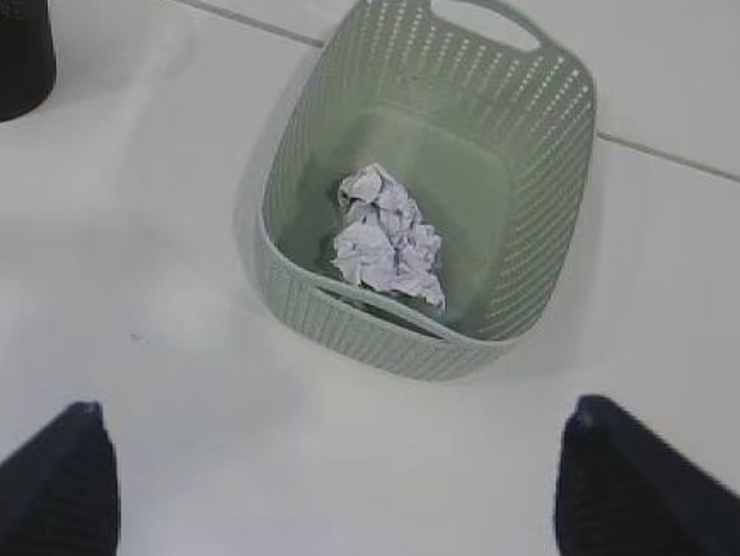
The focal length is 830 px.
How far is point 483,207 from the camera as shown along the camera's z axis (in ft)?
1.738

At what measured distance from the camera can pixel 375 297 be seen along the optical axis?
382mm

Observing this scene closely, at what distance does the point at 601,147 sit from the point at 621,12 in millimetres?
134

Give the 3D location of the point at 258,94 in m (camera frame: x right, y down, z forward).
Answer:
(-0.072, -0.119, 0.536)

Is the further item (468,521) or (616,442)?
(468,521)

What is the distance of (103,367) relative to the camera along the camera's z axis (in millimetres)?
433

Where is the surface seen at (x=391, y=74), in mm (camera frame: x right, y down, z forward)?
(14, -130, 531)

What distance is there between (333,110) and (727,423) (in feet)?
0.973

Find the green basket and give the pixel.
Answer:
(307, 272)

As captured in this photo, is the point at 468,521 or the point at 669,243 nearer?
the point at 468,521

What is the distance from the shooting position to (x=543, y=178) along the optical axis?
1.650 feet

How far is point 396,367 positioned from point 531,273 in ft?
0.288

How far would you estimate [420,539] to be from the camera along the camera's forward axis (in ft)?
1.404

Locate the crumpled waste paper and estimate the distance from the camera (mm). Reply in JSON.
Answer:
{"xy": [389, 232], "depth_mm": 457}

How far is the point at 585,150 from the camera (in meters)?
0.456

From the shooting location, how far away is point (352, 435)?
44.5cm

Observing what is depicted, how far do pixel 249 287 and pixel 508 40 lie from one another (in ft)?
0.876

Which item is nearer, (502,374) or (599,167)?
(502,374)

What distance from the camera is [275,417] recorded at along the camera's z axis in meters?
0.441
